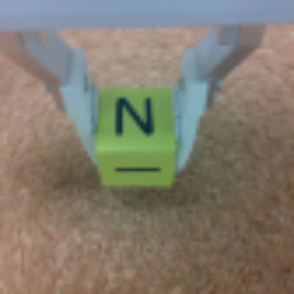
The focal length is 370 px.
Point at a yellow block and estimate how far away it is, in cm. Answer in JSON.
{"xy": [134, 141], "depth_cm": 16.4}
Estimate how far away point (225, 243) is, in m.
0.194
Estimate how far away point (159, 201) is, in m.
0.209
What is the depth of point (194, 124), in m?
0.163
